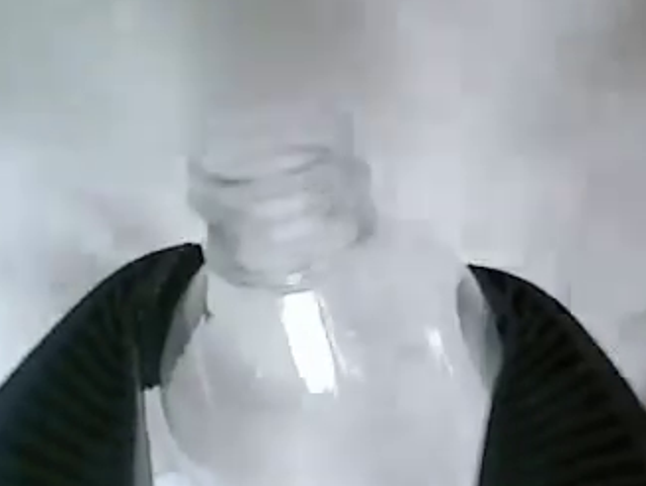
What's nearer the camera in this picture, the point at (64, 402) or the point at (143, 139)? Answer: the point at (64, 402)
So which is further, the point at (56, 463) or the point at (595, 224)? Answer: the point at (595, 224)
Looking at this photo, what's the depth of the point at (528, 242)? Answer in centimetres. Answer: about 16.4 cm
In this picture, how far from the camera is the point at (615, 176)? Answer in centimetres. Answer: about 15.9 cm
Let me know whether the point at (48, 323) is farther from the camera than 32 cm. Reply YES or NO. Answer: NO
